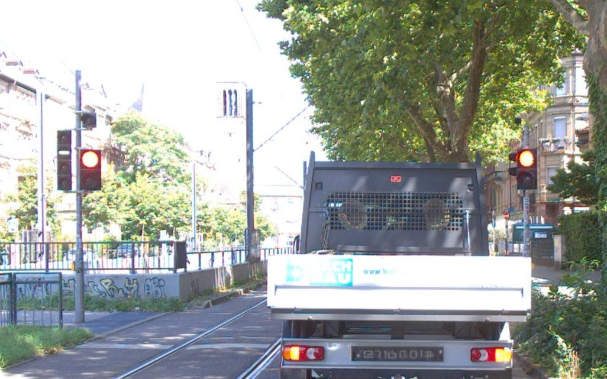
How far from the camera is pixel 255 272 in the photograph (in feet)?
119

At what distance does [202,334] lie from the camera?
16046 millimetres

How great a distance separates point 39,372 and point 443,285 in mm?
5939

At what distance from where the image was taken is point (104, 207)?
255 feet

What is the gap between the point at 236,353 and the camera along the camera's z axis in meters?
13.1

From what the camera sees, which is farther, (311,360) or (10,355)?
(10,355)

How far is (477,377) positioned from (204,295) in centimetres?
1798

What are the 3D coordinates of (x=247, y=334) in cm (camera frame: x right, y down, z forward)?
(-92, 229, 1584)

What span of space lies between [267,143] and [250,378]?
26.7m

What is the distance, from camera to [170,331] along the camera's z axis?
1663cm

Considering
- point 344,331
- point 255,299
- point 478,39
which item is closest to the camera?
point 344,331

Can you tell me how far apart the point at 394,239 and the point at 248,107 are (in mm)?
27712

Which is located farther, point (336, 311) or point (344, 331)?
point (344, 331)

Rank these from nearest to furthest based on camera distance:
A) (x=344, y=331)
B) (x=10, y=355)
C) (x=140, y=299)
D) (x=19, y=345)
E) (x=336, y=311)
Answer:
(x=336, y=311), (x=344, y=331), (x=10, y=355), (x=19, y=345), (x=140, y=299)

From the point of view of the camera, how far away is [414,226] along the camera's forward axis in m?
9.84

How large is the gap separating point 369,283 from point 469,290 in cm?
79

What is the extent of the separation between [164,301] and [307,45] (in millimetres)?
11653

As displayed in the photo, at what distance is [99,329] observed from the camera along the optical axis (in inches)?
663

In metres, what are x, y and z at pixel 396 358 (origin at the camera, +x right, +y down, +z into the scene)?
(0.77, 1.34, 7.84)

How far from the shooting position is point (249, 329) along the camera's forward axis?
16887 mm

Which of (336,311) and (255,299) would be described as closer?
(336,311)

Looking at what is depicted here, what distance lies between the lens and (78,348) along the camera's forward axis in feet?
46.3

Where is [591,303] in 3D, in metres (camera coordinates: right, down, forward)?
(3.63, 1.37, 11.75)
